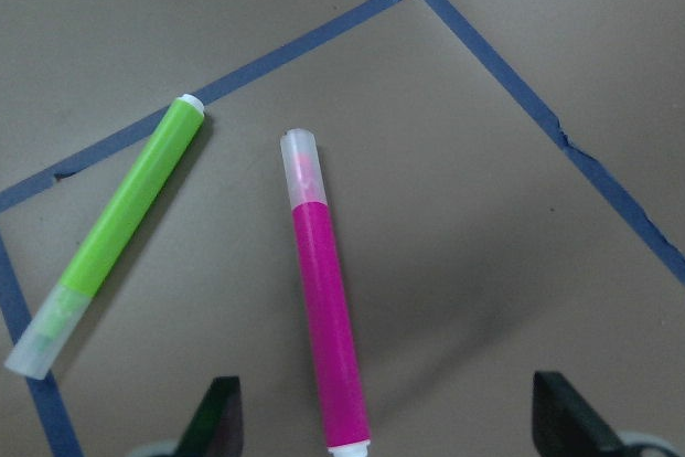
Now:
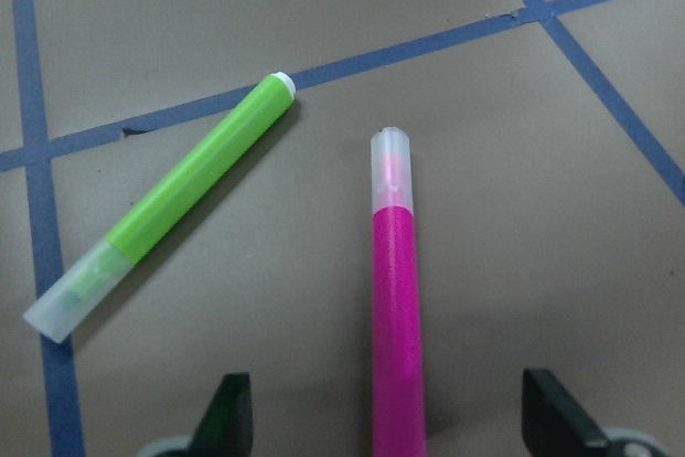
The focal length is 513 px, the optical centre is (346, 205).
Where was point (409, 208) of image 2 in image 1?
[322, 199]
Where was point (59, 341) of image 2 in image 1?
[41, 378]
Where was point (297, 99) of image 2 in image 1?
[208, 115]
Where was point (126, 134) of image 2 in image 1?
[58, 178]
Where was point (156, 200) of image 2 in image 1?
[96, 238]
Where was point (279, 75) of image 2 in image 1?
[185, 98]
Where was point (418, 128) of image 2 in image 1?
[321, 120]
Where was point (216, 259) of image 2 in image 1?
[163, 278]
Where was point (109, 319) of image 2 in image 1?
[81, 349]
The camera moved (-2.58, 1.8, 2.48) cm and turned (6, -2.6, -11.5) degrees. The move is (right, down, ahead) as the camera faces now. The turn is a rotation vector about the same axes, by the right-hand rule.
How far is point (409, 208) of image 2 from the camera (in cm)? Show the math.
Same point in image 1: (322, 199)
Lens distortion: small
Corrected for the turn = (322, 199) rotated by (-6, 2.6, 11.5) degrees = (341, 250)
Parallax in x = 341 − 409 = -68 px
Pixels from centre = 341 − 346 = -5 px
Depth = (focal length × move right − pixels from centre × move ahead) / parallax = (513 × (-2.58) − (-5) × 2.48) / (-68) = (-1323.54 − (-12.4)) / (-68) = -1311.14 / (-68) = 19.3 cm
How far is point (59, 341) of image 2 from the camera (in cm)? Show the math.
Same point in image 1: (41, 378)
Lens distortion: small
Corrected for the turn = (41, 378) rotated by (-6, 2.6, 11.5) degrees = (28, 370)
Parallax in x = 28 − 59 = -31 px
Pixels from centre = 28 − 346 = -318 px
Depth = (focal length × move right − pixels from centre × move ahead) / parallax = (513 × (-2.58) − (-318) × 2.48) / (-31) = (-1323.54 − (-788.64)) / (-31) = -534.9 / (-31) = 17.3 cm
